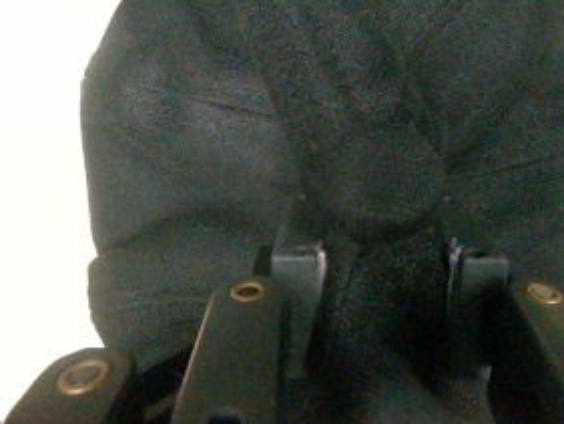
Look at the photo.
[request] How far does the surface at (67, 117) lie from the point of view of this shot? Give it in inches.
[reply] 13.5 in
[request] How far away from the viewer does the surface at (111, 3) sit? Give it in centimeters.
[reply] 32.2 cm
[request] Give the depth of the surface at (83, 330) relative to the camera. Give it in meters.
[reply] 0.387 m
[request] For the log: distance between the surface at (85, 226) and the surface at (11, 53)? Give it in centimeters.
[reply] 13.4 cm
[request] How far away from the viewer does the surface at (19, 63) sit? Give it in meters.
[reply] 0.329 m
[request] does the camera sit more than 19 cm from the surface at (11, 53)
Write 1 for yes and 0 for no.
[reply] 1
